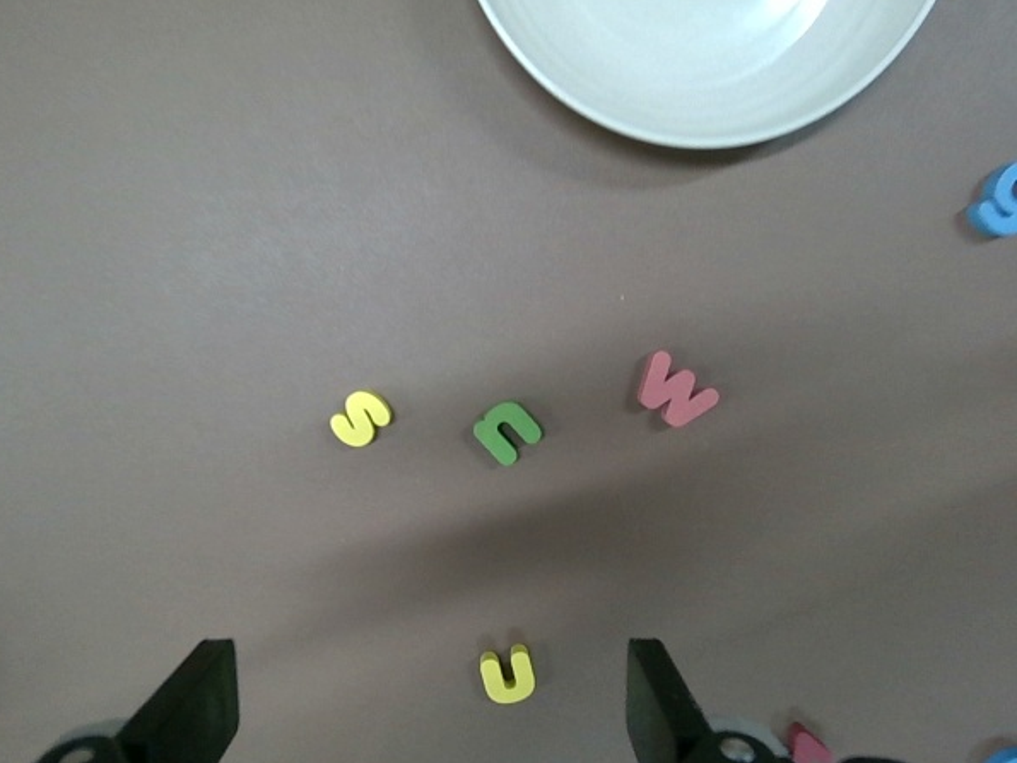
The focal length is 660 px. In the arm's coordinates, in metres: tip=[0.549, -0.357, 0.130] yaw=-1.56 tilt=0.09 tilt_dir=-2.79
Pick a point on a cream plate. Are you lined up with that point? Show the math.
Cream plate: pixel (681, 65)
Where the gripper would land: (443, 490)
Error right in the picture ≈ 0.102 m
Error up in the picture ≈ 0.179 m
Picture right, in the arm's axes = (cos(yaw), sin(yaw)) = (cos(-1.56), sin(-1.56)) = (0.011, -1.000)
Picture up, in the arm's axes = (-sin(yaw), cos(yaw)) = (1.000, 0.011)
Move = error right × picture right + error up × picture up = 0.102 × (0.011, -1.000) + 0.179 × (1.000, 0.011) = (0.180, -0.100) m
Goal = tip + move = (0.549, -0.357) + (0.180, -0.100) = (0.729, -0.457) m
Length of the move = √(0.180² + (-0.100)²) = 0.206 m
Lined up (within 0.02 m)? 0.206 ≥ 0.02, so no
